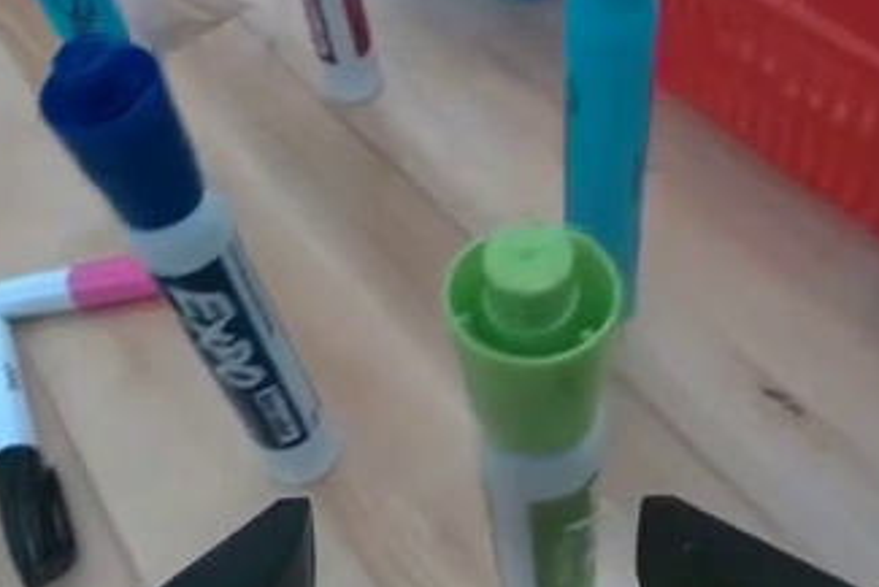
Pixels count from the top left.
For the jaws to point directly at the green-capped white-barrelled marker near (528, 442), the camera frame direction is up.
